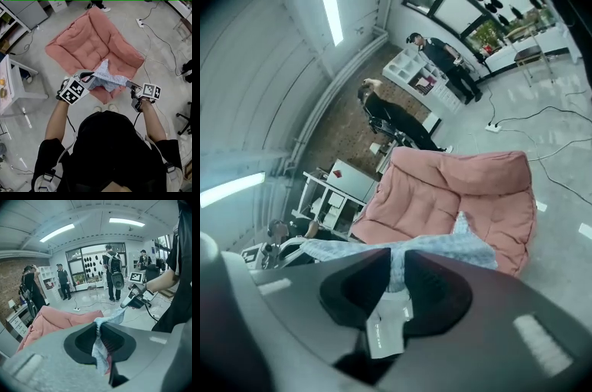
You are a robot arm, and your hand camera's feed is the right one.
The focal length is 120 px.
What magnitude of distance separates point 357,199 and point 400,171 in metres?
1.819

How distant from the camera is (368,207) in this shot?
699mm

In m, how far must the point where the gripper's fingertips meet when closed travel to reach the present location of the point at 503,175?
0.470

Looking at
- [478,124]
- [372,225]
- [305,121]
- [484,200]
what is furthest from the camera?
[305,121]

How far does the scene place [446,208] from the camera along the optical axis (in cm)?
62.8

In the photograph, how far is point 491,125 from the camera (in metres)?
1.025

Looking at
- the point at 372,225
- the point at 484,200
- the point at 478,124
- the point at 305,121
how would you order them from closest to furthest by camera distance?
1. the point at 484,200
2. the point at 372,225
3. the point at 478,124
4. the point at 305,121

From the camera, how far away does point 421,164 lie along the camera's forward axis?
25.00 inches

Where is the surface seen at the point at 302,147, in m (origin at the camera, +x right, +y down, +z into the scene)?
(-2.107, -1.065, 2.058)

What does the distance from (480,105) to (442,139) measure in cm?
94.2

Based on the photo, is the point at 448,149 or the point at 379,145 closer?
the point at 448,149

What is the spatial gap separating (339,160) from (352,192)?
68.0 centimetres

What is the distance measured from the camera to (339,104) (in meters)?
2.095

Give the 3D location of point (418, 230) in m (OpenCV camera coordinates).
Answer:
(0.128, 0.195, 0.636)

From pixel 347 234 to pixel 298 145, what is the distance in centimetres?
232.6

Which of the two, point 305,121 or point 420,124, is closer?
point 420,124

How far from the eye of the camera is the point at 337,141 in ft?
7.871

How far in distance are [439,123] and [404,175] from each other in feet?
9.158

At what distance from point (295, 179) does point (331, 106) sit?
2.013 m

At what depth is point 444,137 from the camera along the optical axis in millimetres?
2006

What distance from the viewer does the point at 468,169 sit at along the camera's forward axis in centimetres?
45.3

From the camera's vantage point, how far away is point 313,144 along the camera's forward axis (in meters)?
2.279

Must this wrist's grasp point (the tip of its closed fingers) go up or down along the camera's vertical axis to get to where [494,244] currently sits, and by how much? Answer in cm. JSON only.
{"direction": "down", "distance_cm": 14.9}

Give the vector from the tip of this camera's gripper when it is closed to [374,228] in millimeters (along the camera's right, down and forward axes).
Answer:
(-120, 135, 526)

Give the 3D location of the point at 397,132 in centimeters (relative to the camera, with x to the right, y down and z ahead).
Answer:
(1.2, -91.6, 153.9)

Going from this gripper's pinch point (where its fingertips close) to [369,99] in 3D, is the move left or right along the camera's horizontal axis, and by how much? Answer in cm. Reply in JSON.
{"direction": "left", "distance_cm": 35.9}

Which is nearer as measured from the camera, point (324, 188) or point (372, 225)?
point (372, 225)
